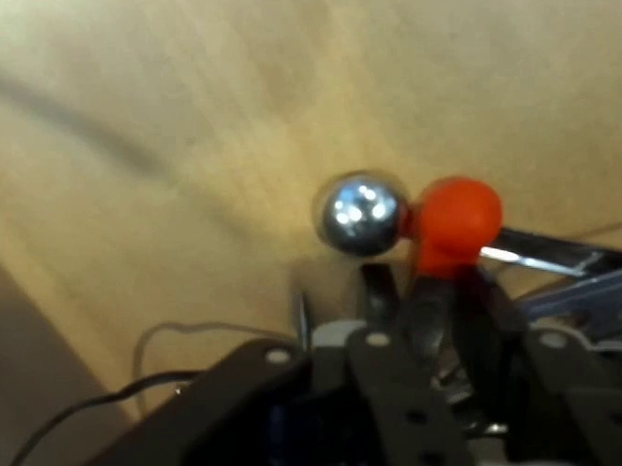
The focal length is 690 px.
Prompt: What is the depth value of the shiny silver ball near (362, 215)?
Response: ~16.2 cm.

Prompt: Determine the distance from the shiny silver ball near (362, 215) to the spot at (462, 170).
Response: ~2.7 cm.

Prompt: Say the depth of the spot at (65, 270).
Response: ~17.0 cm.

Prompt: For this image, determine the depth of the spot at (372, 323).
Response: ~13.7 cm.

